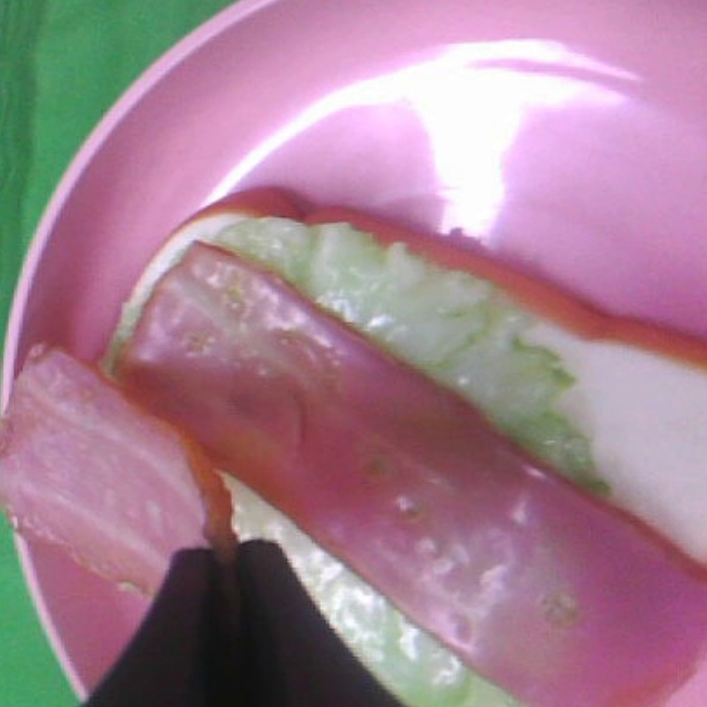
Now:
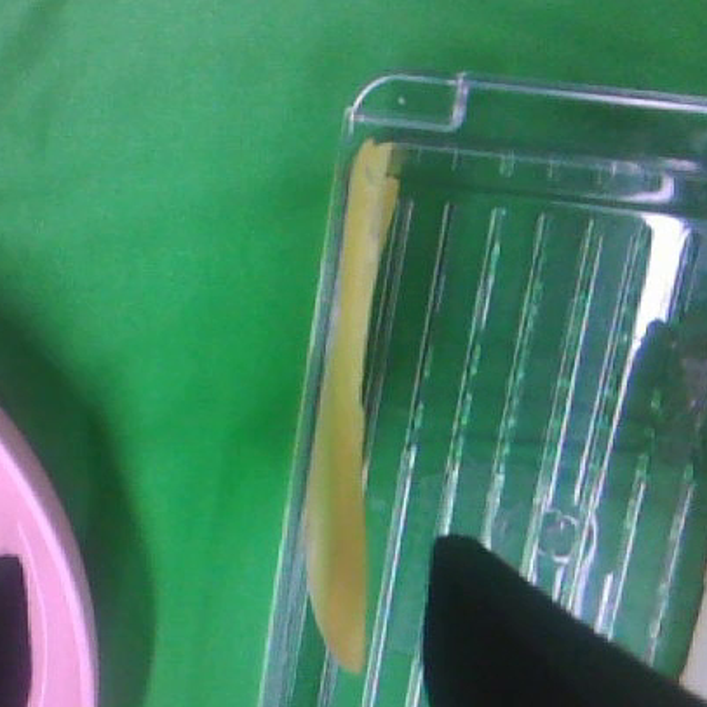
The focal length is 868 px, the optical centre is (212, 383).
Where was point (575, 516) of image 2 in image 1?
out of view
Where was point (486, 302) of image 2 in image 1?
out of view
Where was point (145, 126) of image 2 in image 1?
out of view
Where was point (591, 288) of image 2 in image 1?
out of view
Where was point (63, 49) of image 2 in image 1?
out of view
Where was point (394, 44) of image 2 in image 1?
out of view
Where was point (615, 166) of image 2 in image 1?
out of view
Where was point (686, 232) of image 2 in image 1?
out of view
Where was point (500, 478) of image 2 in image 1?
out of view
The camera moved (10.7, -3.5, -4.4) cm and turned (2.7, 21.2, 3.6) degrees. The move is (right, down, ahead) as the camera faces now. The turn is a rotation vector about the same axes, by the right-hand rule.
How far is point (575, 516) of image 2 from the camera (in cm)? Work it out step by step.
In image 1: out of view, so can't triangulate
Depth ≈ 21.8 cm
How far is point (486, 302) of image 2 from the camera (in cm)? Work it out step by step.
In image 1: out of view, so can't triangulate
Depth ≈ 21.3 cm
